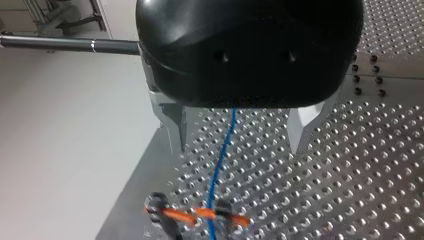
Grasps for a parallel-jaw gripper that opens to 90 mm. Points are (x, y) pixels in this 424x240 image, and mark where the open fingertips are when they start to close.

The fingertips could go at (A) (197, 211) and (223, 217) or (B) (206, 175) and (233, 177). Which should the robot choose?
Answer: B

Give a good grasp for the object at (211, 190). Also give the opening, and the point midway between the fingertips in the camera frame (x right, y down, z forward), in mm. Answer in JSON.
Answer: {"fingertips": [[210, 166], [234, 169]], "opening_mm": 27, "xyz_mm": [8, 46, 335]}

